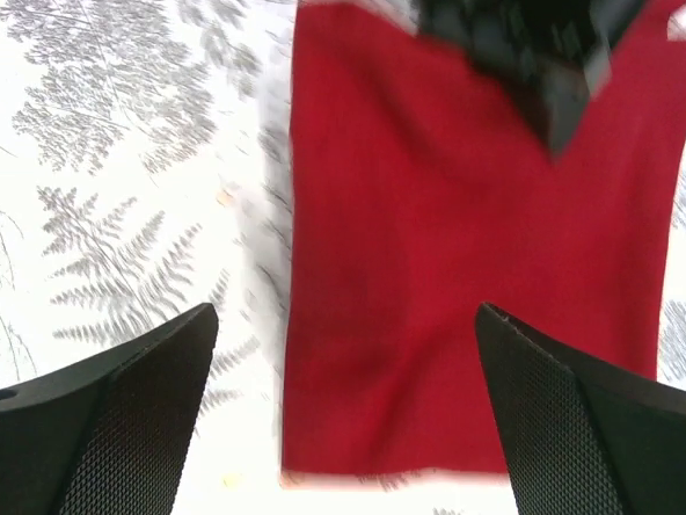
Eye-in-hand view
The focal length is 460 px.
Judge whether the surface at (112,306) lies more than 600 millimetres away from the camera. nope
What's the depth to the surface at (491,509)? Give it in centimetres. It's roughly 27.0 centimetres from the lens.
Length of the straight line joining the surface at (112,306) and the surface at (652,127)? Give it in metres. The distance is about 0.330 metres.
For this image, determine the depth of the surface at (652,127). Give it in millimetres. Approximately 268 millimetres.
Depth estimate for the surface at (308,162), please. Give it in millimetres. The depth is 247 millimetres.
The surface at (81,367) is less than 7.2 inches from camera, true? yep
